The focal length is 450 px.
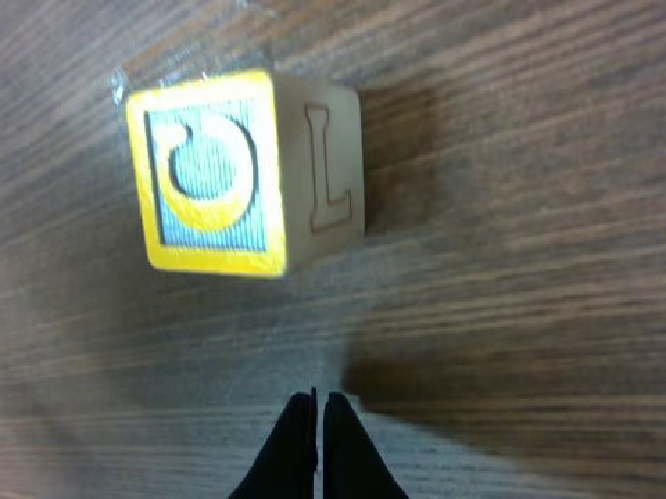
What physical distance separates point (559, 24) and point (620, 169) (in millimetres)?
24

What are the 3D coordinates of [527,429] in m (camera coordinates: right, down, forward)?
(0.037, 0.034, 0.085)

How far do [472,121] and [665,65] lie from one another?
2.7 centimetres

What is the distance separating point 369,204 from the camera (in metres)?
0.089

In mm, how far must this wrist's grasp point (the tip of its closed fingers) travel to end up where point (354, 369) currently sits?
12

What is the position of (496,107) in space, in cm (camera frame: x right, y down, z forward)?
(2.7, -2.4, 7.6)

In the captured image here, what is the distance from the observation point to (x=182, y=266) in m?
0.074

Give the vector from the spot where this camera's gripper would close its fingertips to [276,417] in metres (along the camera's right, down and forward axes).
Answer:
(-0.011, 0.008, 0.018)

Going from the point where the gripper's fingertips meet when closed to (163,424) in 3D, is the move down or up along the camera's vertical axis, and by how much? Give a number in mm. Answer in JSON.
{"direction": "down", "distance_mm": 19}

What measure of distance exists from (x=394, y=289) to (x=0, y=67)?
137 millimetres

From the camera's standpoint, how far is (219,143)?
65 mm

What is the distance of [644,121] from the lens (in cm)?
6.7

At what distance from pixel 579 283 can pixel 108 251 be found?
0.118 meters

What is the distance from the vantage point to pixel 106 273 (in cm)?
13.1

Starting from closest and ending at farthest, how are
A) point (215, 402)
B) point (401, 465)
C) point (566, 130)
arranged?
1. point (566, 130)
2. point (401, 465)
3. point (215, 402)

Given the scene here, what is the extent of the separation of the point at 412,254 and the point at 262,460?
4.6 centimetres

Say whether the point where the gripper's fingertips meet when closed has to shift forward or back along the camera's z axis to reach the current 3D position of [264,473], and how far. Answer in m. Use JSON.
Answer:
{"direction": "back", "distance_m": 0.034}

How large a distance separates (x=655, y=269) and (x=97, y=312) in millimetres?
140

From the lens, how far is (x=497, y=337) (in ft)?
0.276

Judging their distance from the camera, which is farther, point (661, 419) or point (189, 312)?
point (189, 312)

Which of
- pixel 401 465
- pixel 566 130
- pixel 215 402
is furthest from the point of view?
pixel 215 402

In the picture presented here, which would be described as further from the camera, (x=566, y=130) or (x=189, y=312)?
(x=189, y=312)

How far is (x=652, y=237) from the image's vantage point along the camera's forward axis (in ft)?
0.230

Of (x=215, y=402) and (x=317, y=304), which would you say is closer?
(x=317, y=304)

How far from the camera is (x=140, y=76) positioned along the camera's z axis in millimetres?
109

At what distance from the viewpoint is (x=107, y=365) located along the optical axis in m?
0.140

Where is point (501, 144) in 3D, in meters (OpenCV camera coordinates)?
(0.028, -0.018, 0.077)
